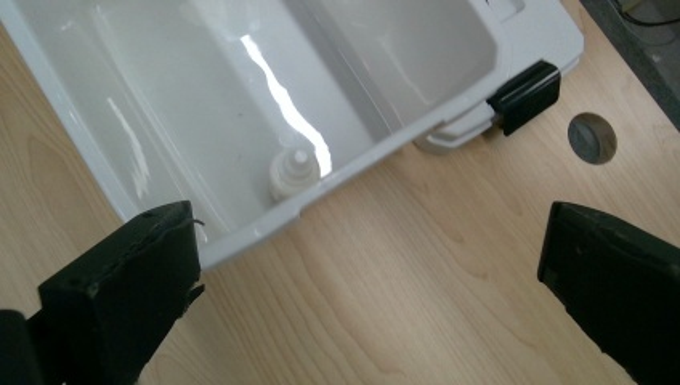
**Question:** What is the distance between the camera and the spot at (x=109, y=231)? Use a full sentence.
**Answer:** The distance between the lens and the spot at (x=109, y=231) is 23.4 centimeters.

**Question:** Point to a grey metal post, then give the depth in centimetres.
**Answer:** I can't answer that: there isn't a grey metal post in the photo.

